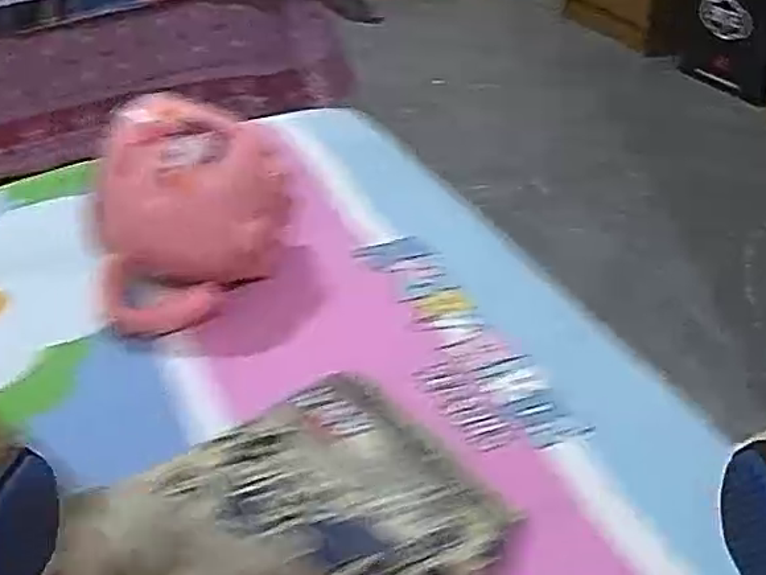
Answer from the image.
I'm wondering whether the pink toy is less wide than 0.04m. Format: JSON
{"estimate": false}

